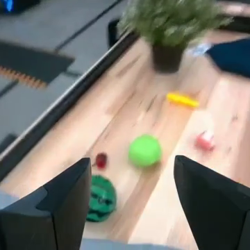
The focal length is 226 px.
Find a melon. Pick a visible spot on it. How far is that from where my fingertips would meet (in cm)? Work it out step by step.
Where the fingertips would meet: at (131, 166), depth ≈ 11.0 cm
Melon: at (100, 196), depth ≈ 28.5 cm
Forward = object depth - fingertip depth = 28.5 - 11.0 = 17.5 cm
Right of the fingertips ≈ -2.3 cm
Down from the fingertips ≈ 6.9 cm
Distance = sqrt(forward^2 + right^2 + down^2) = sqrt(17.5^2 + (-2.3)^2 + 6.9^2) = 19.0 cm
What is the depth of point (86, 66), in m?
2.122
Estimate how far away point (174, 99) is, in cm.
45.4
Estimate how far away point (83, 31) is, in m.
2.617
